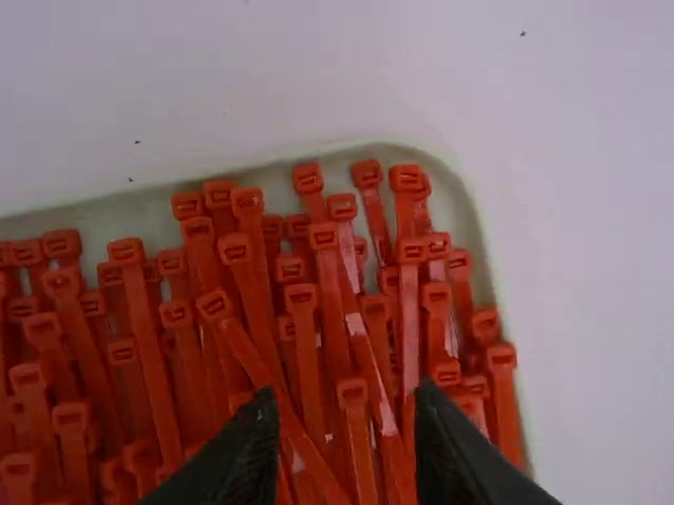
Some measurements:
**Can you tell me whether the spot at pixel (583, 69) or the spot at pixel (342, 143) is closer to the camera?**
The spot at pixel (342, 143) is closer to the camera.

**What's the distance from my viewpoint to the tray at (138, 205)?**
About 13.0 centimetres from the camera.

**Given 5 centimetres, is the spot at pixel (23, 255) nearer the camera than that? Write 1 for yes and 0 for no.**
0

